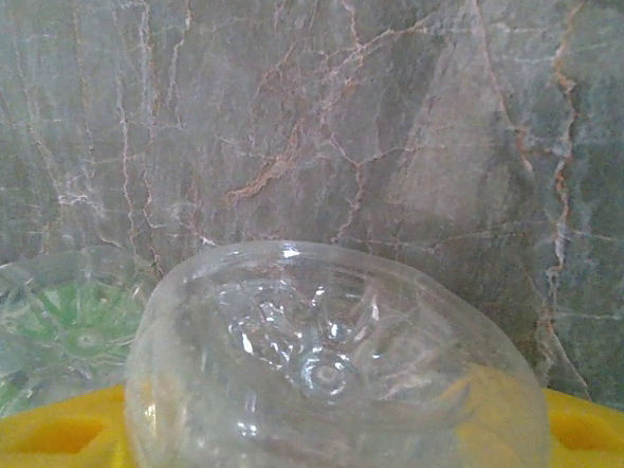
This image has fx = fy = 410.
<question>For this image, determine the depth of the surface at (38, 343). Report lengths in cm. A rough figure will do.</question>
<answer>I'd say 15 cm.</answer>
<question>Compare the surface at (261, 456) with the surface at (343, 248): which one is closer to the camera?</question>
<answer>That would be the surface at (261, 456).</answer>
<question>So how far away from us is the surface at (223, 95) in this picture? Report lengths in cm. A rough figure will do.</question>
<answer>Roughly 11 cm from the viewpoint.</answer>
